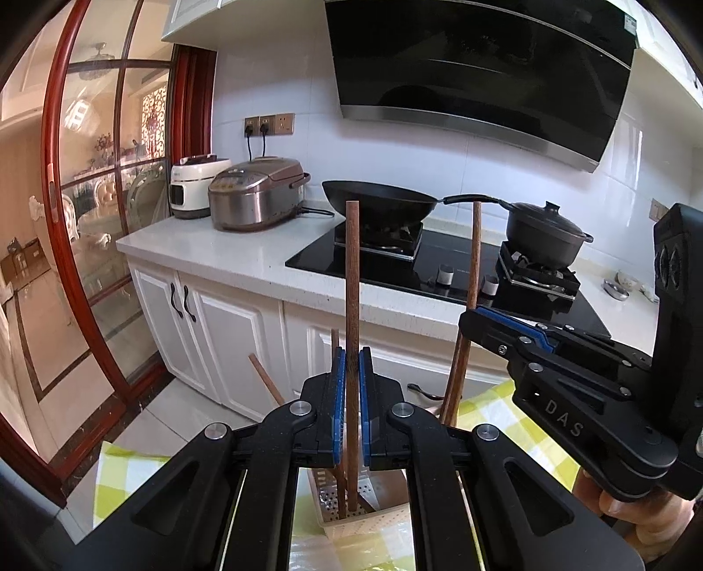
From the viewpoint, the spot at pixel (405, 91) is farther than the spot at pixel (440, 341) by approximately 152 mm.
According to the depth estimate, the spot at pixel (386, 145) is 873 mm from the camera.
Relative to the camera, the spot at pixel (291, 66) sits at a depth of 807 mm.
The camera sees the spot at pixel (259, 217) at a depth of 773 mm.
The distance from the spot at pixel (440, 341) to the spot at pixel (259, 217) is 622 mm.
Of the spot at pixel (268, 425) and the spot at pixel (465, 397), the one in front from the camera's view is the spot at pixel (268, 425).
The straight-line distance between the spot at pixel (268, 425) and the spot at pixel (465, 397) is 587 mm.
